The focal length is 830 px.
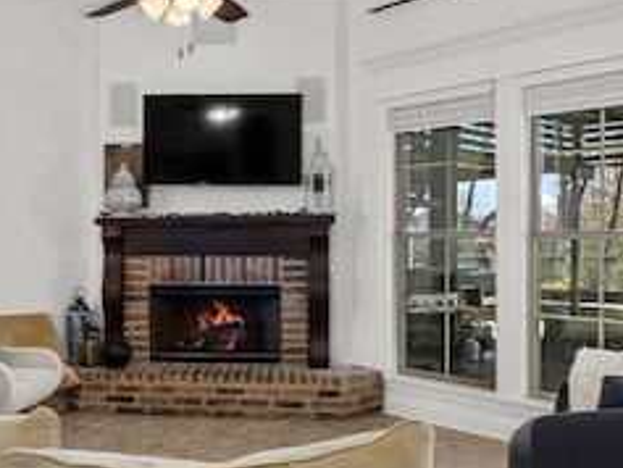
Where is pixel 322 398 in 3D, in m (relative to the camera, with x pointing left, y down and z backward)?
(-0.04, 1.12, -5.75)

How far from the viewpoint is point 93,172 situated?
20.3ft

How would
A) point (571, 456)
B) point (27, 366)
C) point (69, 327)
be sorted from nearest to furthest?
point (571, 456), point (27, 366), point (69, 327)

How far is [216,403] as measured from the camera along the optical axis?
18.7ft

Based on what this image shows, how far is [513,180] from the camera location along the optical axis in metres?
5.47

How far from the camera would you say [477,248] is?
5.75 metres

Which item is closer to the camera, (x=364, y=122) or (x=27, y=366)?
(x=27, y=366)

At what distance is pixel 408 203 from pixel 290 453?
463cm

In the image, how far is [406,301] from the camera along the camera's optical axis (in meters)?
6.10

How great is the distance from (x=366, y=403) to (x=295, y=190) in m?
1.59

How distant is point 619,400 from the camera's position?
3491 mm

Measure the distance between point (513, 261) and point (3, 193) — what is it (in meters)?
3.51

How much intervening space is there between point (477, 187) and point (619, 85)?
1096 mm

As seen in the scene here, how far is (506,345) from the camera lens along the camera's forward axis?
5459 millimetres

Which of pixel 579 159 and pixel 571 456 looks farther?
pixel 579 159

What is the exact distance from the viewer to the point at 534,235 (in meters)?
5.43

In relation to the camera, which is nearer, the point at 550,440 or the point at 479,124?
the point at 550,440

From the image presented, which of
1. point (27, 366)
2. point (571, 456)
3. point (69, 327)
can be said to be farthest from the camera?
point (69, 327)

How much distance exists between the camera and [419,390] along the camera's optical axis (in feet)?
19.2

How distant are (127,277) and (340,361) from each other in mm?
1670

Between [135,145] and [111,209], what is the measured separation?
52cm

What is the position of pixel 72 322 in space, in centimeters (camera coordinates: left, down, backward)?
(180, 66, -604)

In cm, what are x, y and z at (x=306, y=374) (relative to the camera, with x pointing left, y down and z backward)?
(6, 98, -585)
